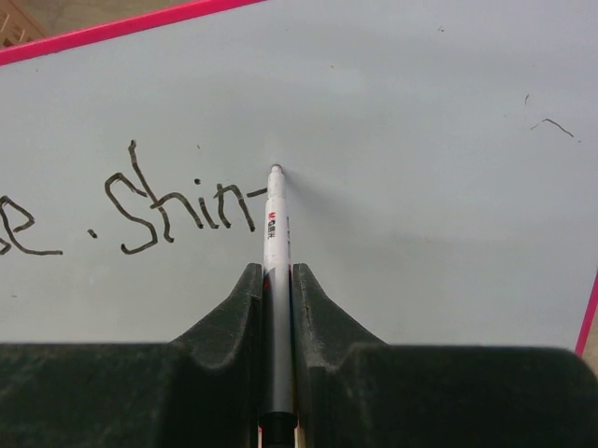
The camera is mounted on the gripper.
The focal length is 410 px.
Query: How much extra distance from the camera does the point at (297, 222) have compared with the point at (359, 61)?
Result: 40 millimetres
Query: Does the camera see the point at (513, 303) at a greater distance than the point at (535, 49)?
Result: yep
Query: Please verify whether the lens is less than 80 millimetres from the point at (343, 132).
Result: nope
Query: Has the point at (349, 46) got more than 250 millimetres of space between it and the camera?
Result: nope
Query: What depth would a depth sensor at the camera report for the point at (258, 236)?
Result: 218 millimetres
Query: Distance, the point at (535, 49) to the point at (258, 236)?
Result: 153 millimetres
